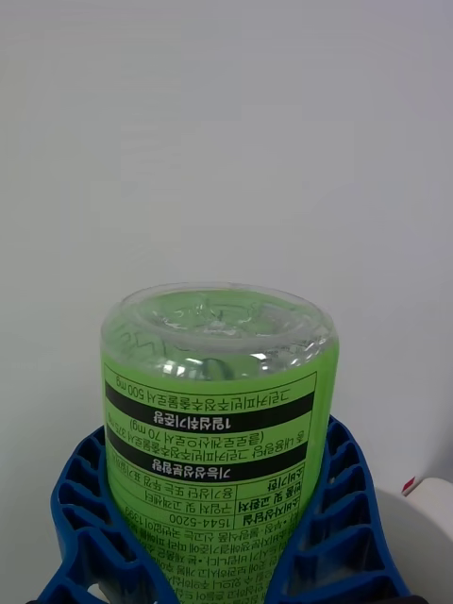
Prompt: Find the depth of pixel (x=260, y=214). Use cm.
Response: 27.2

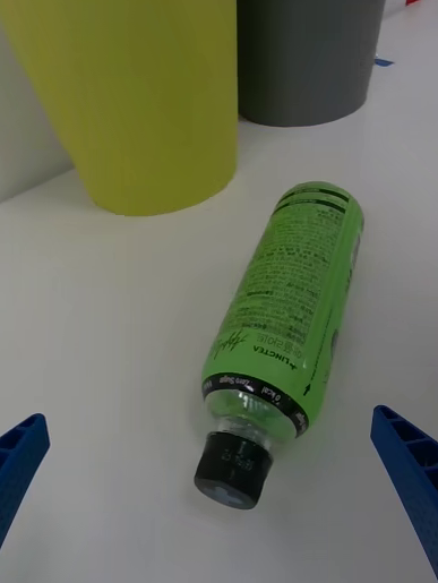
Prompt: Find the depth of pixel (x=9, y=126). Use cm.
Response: 44.8

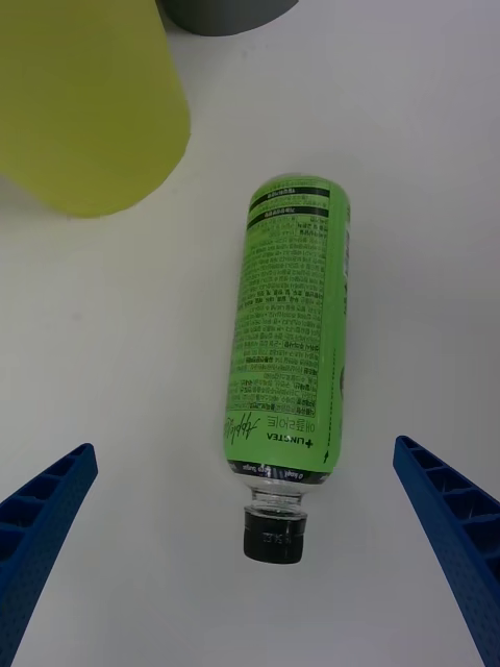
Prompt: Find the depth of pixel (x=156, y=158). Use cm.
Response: 31.3

